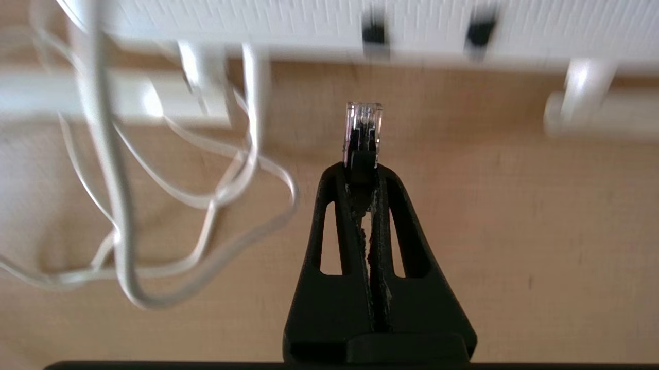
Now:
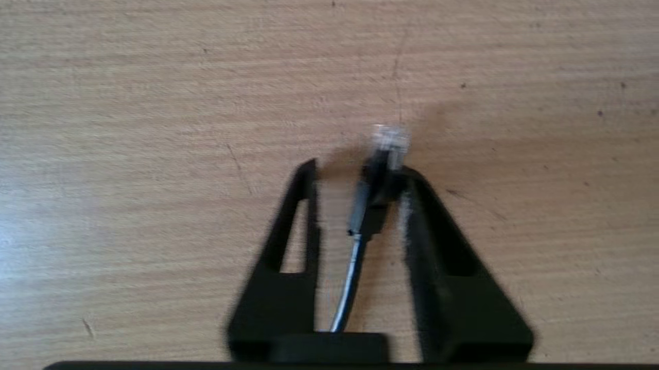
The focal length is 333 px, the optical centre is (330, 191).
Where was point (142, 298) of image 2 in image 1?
out of view
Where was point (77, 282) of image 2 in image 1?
out of view
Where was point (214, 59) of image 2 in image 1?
[212, 315]
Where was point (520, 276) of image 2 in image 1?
out of view
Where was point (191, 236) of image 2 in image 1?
out of view
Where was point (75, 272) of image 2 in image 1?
out of view
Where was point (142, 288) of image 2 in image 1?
out of view
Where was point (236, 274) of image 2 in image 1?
out of view
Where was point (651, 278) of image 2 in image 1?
out of view
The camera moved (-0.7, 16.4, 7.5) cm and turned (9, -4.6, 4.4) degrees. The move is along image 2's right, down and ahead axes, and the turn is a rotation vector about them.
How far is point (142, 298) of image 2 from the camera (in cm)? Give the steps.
Match in image 1: out of view, so can't triangulate
Estimated depth: about 14.7 cm
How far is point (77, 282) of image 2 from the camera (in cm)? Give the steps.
Match in image 1: out of view, so can't triangulate
Estimated depth: about 14.4 cm
